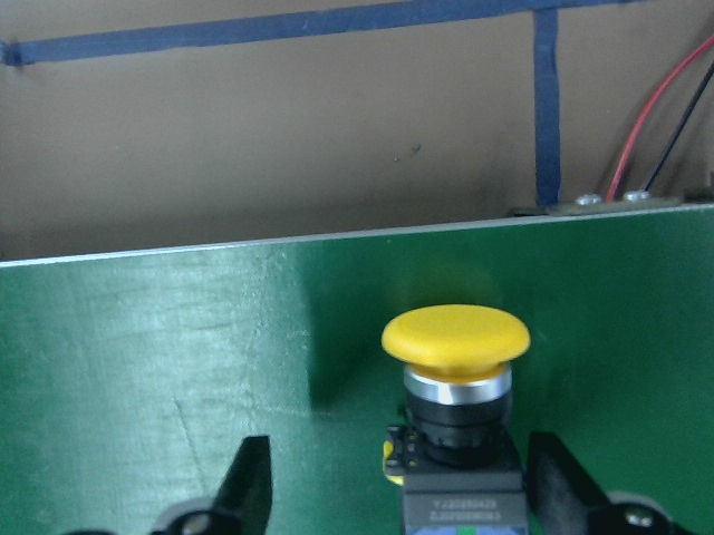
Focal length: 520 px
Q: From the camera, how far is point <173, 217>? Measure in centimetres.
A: About 23.9 centimetres.
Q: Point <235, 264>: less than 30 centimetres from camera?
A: Yes.
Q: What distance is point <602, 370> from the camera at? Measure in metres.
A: About 0.162 metres.
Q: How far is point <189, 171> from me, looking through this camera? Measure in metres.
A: About 0.236 metres.
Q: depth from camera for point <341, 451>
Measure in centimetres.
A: About 17.3 centimetres.
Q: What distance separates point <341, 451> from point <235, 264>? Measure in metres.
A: About 0.072 metres.
